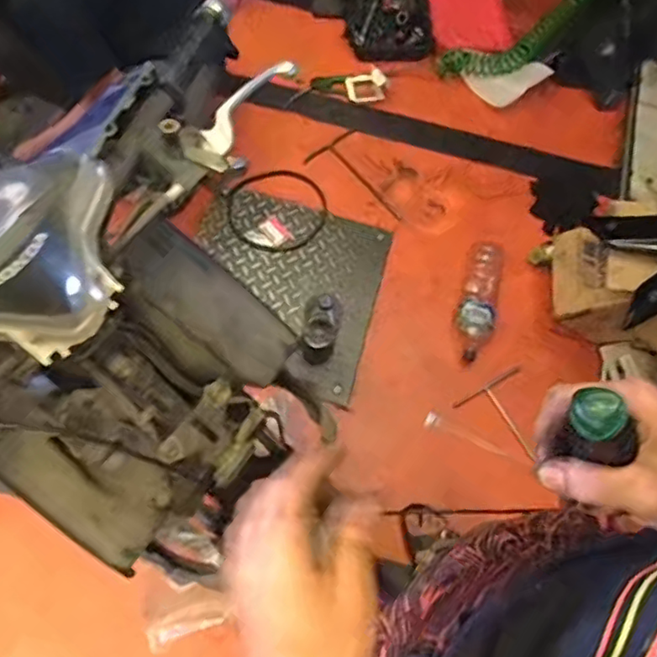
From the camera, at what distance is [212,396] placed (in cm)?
64.7

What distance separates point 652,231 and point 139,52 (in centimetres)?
125.1

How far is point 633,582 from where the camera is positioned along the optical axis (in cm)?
33.2

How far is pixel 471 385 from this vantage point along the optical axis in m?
1.59

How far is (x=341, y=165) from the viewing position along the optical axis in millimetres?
1789

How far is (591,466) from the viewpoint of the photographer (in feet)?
1.11

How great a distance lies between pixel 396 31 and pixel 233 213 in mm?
832

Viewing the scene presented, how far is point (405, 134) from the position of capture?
6.414 feet

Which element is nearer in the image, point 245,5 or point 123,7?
point 123,7

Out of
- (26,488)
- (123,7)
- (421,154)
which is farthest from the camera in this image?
(421,154)

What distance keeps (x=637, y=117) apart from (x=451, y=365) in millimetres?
1218

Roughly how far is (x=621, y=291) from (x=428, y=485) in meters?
0.64

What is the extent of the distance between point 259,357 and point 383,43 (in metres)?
1.61

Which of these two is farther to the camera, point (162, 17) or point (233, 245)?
point (233, 245)

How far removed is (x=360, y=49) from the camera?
6.748 ft

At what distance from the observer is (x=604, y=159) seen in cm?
197.3

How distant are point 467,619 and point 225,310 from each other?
0.41 m

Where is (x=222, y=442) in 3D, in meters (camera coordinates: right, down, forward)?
(-0.116, 0.124, 0.673)

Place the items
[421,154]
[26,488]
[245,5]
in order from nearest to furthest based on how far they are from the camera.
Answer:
[26,488] → [421,154] → [245,5]

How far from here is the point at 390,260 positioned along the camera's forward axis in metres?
1.69

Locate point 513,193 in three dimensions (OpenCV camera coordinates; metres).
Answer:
(0.543, -0.397, 1.815)

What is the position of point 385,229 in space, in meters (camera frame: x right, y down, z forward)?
(0.160, -0.280, 1.742)

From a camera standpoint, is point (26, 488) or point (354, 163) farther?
point (354, 163)
